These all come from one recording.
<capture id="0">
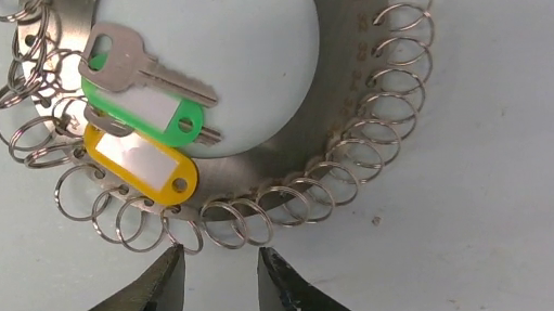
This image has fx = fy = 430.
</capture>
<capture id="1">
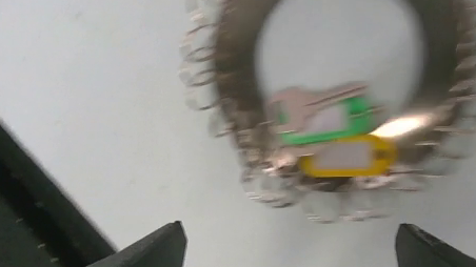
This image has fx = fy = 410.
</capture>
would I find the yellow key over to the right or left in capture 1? Right
